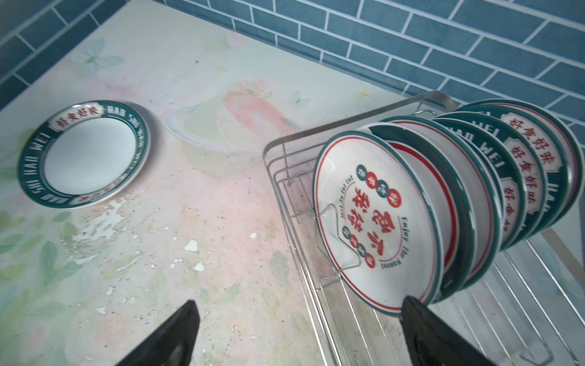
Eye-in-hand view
Prompt: Move the jaws to point at the dish rack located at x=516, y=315: how far each way? Answer in a sentence.
Response: To center the dish rack on the tool axis, the gripper moves 0.351 m right and 0.223 m down.

Prompt: Going 0.3 m along the direction the fingers point: short of the dish rack still?
Response: No.

